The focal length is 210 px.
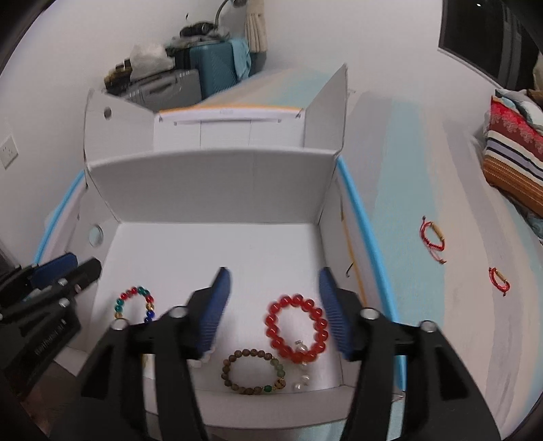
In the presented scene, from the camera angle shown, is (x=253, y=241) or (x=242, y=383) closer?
(x=242, y=383)

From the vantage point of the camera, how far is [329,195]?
0.24m

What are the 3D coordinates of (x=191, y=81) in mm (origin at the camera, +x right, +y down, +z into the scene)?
(-348, -595, 710)

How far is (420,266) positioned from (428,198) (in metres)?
0.21

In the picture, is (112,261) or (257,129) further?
(257,129)

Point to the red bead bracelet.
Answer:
(296, 328)

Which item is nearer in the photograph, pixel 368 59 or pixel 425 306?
pixel 425 306

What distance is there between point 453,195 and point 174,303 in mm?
635

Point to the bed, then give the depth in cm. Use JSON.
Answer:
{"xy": [408, 190], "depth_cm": 38.2}

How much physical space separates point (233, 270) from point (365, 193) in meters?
0.27

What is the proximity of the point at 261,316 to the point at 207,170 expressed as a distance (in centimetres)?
17.3

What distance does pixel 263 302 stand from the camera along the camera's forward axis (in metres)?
0.23

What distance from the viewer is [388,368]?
0.04 meters

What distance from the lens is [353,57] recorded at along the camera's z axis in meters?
0.80

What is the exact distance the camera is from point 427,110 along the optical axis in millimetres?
778

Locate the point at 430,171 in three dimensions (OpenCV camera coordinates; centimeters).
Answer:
(44.8, -14.0, 45.6)

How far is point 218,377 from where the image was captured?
16.6 cm

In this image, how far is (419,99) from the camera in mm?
766

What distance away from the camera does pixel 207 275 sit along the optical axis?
0.801 ft

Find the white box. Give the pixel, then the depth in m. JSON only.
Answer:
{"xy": [210, 190], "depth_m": 0.248}
